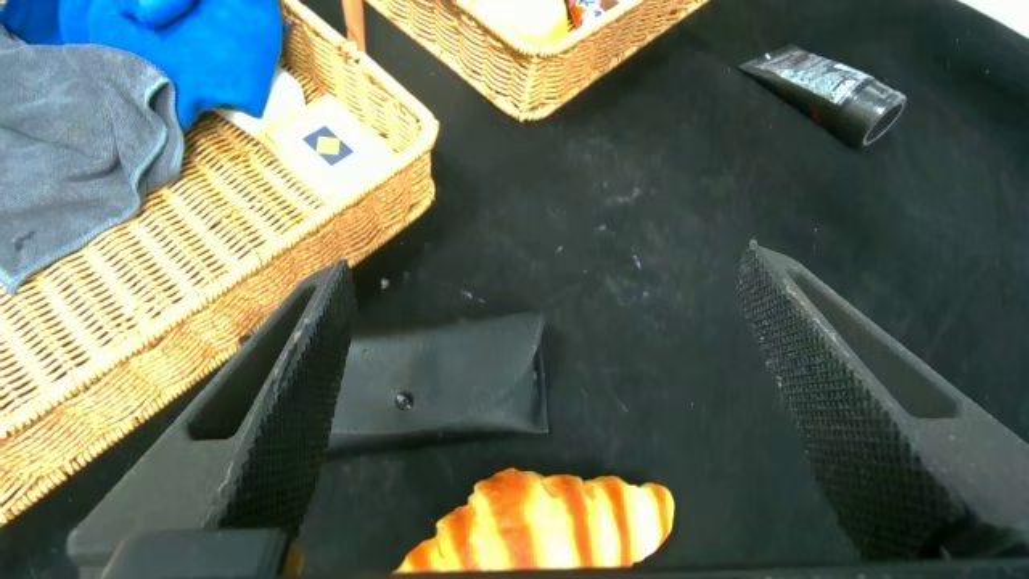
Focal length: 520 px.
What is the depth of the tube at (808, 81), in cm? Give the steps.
Physical size ≈ 12.9 cm
Opposite edges: (762, 56), (890, 127)
Size in pixels = sqrt((890 - 762)^2 + (127 - 56)^2) = 146 px
Depth = focal length * physical size / size in pixels = 520 * 12.9 / 146 = 45.9 cm
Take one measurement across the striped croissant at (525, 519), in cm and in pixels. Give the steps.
Physical size ≈ 12.3 cm
Opposite edges: (440, 521), (673, 516)
Size in pixels = sqrt((673 - 440)^2 + (521 - 516)^2) = 233 px
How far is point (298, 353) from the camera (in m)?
0.094
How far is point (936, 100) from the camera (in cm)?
50.1
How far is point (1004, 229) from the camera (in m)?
0.432
